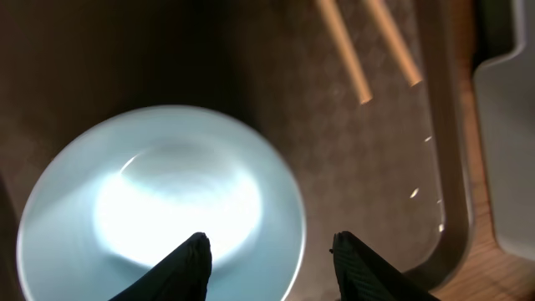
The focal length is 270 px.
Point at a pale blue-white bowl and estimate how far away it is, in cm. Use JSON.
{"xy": [170, 174], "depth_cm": 15.9}
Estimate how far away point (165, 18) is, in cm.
15.4
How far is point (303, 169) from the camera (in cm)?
18.2
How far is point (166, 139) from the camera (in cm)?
15.4
